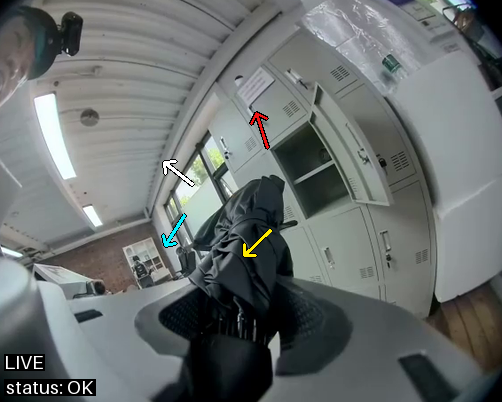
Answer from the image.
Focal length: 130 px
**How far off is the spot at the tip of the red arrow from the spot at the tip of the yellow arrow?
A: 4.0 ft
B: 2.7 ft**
B

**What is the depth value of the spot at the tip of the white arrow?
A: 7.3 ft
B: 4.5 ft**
A

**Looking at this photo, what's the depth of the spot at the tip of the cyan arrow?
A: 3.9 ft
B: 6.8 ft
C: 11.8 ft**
C

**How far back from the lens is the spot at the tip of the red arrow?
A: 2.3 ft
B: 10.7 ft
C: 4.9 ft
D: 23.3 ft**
A

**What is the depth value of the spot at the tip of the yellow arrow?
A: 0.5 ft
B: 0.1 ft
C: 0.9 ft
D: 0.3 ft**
D

